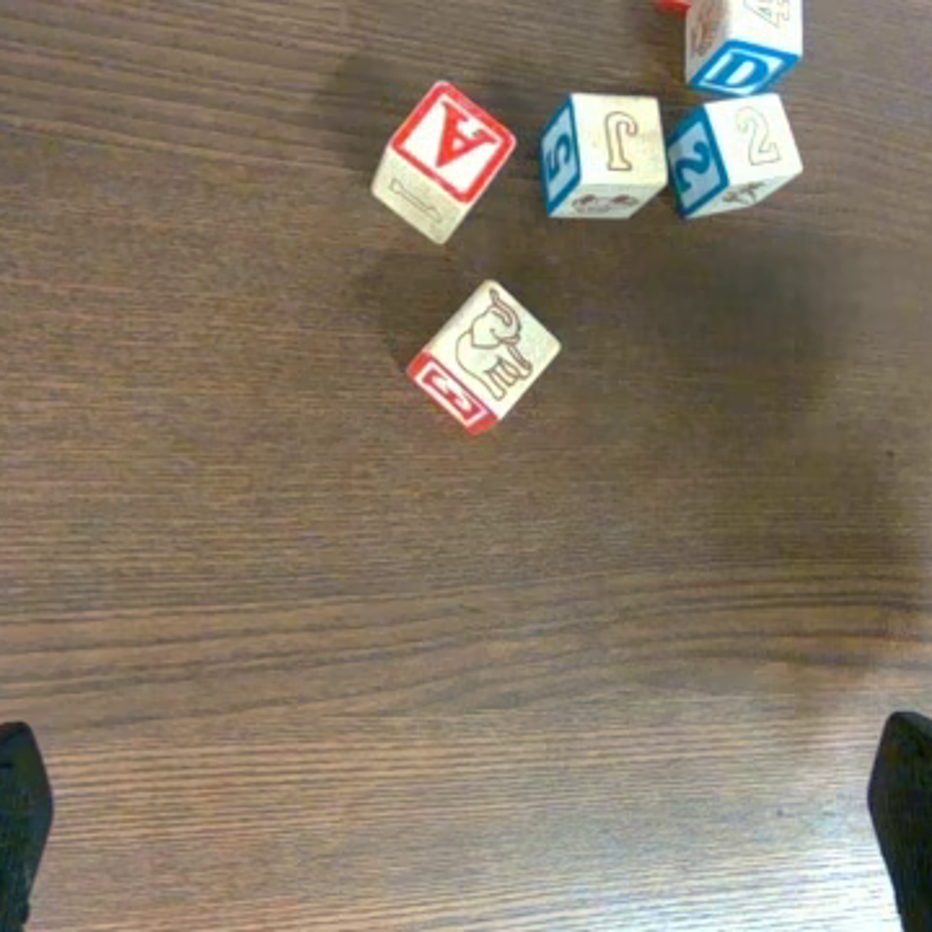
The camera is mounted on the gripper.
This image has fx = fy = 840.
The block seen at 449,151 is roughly 3.1cm across.
